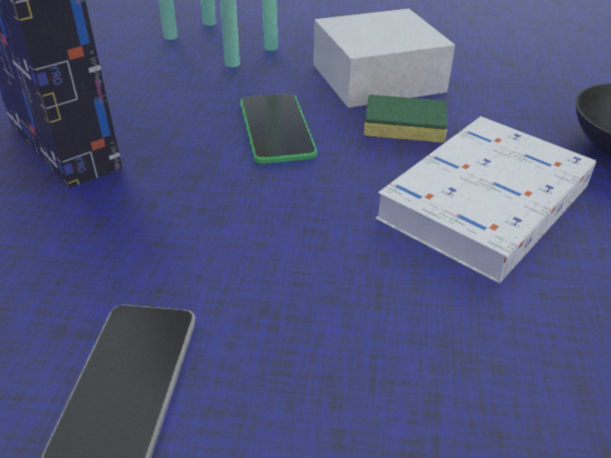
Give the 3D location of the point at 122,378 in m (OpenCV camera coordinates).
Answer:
(-0.135, 0.111, 0.457)

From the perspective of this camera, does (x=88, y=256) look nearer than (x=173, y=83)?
Yes

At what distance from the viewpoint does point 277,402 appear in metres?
0.452

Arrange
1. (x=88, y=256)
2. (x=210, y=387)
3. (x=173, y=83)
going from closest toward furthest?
(x=210, y=387), (x=88, y=256), (x=173, y=83)

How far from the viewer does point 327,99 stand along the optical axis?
0.810 m

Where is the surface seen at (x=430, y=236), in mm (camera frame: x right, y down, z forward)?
(119, 7, 581)

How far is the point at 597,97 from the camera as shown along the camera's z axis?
751mm

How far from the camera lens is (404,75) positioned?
0.791 meters

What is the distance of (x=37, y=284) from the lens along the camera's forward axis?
21.38 inches

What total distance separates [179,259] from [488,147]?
1.145ft

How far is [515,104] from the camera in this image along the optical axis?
80.6cm

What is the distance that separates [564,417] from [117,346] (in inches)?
13.38

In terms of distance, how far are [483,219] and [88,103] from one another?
40.2 cm

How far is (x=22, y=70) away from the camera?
59.9 cm

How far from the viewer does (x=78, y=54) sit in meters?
0.586

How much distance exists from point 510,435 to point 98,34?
0.837m

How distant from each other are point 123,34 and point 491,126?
596 mm

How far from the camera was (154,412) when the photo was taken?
43.6 cm

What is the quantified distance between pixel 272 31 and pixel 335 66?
0.155 meters

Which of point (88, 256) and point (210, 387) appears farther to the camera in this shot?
point (88, 256)

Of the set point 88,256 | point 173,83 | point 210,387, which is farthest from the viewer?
point 173,83

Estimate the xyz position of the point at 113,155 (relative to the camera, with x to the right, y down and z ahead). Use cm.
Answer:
(-20.7, -7.9, 66.6)

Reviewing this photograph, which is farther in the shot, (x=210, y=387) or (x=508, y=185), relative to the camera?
(x=508, y=185)
